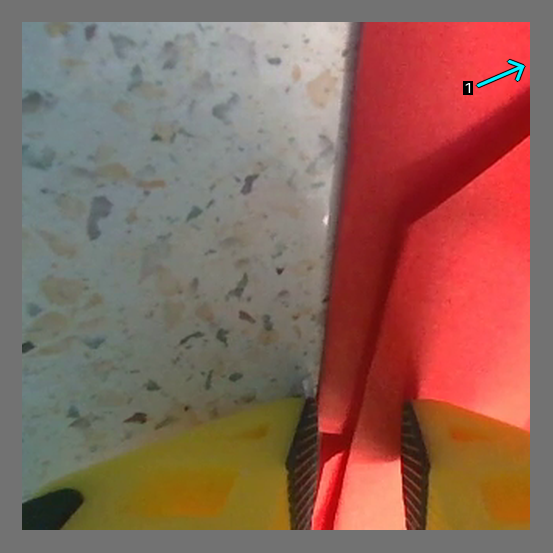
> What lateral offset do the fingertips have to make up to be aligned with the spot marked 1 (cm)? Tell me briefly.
My estimate is 2.2 cm right.
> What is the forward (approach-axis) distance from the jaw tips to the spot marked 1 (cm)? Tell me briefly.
That'd be 1.5 cm.
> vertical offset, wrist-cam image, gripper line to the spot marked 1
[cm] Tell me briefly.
The spot marked 1 is 5.2 cm up.
